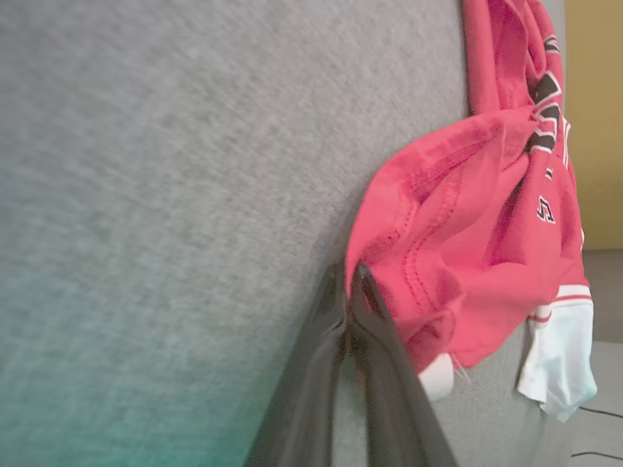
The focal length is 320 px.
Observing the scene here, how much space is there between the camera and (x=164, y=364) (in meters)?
0.069

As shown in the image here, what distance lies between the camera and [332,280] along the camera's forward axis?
88 mm

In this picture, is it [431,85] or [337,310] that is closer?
[337,310]

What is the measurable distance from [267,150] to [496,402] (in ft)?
0.692

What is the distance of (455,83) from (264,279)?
0.133 metres

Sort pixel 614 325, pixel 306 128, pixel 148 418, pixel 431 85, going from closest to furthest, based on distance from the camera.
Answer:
1. pixel 148 418
2. pixel 306 128
3. pixel 431 85
4. pixel 614 325

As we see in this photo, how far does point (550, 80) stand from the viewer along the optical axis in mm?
200

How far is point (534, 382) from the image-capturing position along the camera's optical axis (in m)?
0.219

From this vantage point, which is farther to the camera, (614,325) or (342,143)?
(614,325)

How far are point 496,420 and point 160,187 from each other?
9.29 inches

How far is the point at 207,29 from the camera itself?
74 millimetres

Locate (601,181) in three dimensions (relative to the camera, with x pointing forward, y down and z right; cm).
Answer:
(61.2, -11.4, 62.2)

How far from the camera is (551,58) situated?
21.7 centimetres

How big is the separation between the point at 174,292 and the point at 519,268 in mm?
154

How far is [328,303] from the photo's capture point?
0.082 meters

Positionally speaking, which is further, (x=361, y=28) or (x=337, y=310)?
(x=361, y=28)

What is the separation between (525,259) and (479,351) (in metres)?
0.053

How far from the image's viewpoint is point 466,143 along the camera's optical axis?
5.07 inches

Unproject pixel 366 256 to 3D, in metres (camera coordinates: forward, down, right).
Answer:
(0.102, 0.008, 0.018)

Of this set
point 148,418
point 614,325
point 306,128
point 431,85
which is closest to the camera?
point 148,418

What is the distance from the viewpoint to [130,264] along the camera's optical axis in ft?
0.215

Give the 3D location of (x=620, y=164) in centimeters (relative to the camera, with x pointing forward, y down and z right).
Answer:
(58.4, -14.7, 63.9)
